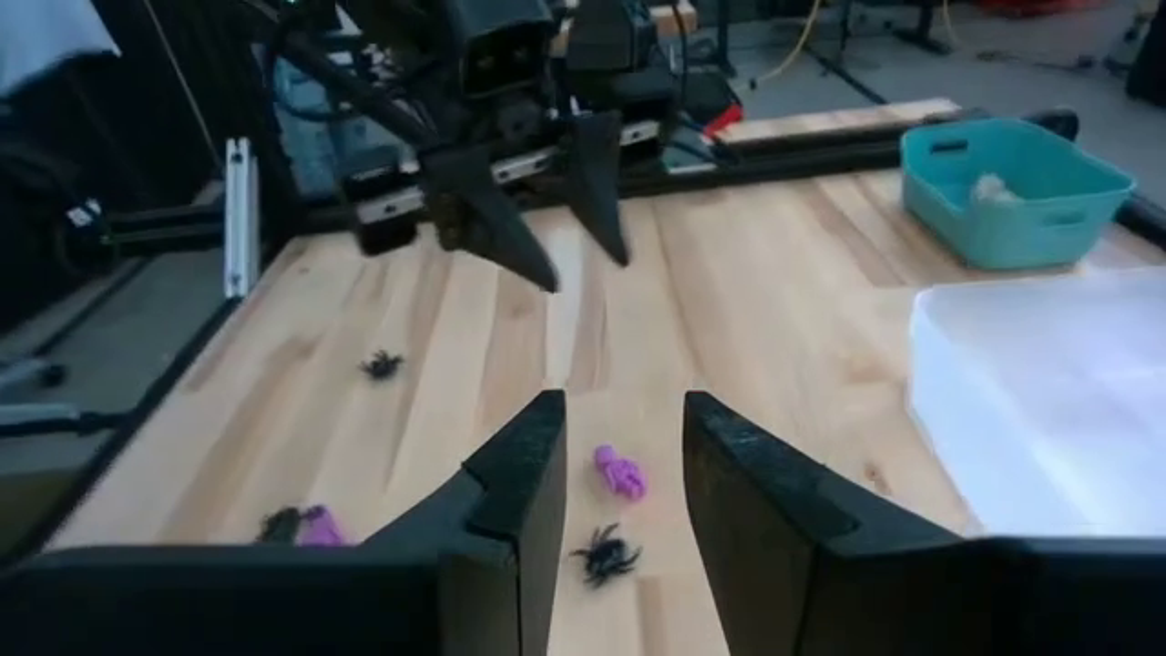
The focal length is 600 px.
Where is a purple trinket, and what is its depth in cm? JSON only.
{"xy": [620, 476], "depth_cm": 30.4}
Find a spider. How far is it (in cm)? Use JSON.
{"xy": [605, 551], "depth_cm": 28.0}
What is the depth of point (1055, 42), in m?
3.416
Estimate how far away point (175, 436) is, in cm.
38.3
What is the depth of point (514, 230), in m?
0.271
